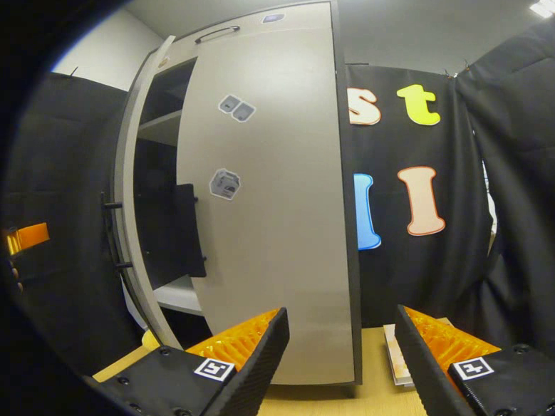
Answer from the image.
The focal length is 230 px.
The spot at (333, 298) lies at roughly 12.6 in from the camera.
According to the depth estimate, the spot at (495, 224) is 25.0 in from the camera.
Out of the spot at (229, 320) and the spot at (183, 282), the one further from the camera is the spot at (183, 282).
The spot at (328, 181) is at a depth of 12.1 in.
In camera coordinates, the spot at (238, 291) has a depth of 13.3 in.
